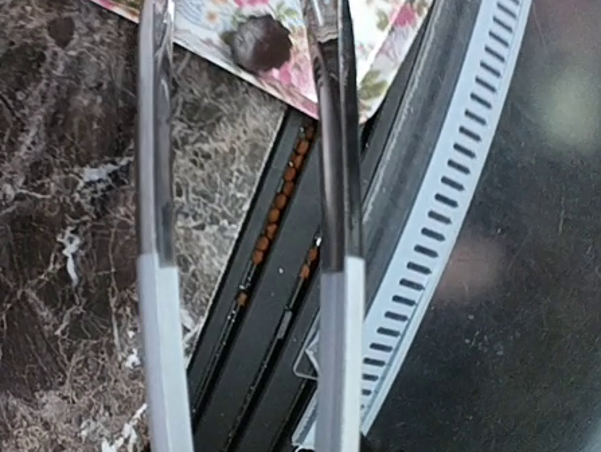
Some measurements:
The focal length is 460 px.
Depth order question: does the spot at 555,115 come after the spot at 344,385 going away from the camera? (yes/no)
yes
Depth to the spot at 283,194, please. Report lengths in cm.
25.5
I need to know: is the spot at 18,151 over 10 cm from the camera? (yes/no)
yes
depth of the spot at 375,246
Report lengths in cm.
26.5
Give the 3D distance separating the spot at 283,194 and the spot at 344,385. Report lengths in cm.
19.4
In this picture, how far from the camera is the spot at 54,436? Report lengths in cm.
24.6
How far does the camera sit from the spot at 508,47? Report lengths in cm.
26.2
